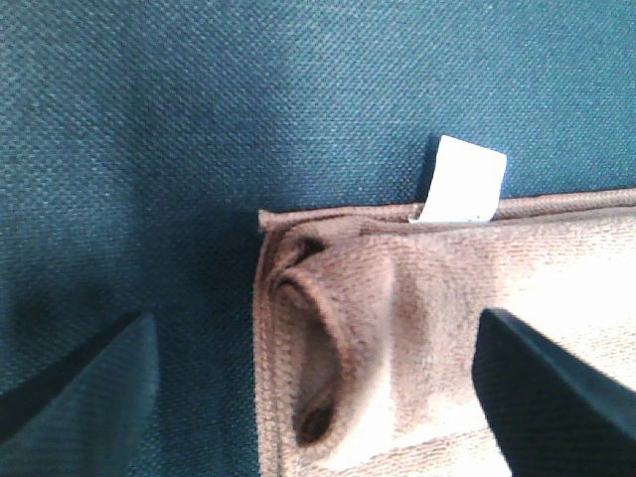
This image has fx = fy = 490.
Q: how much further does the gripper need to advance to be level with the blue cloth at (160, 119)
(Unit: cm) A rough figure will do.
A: 4
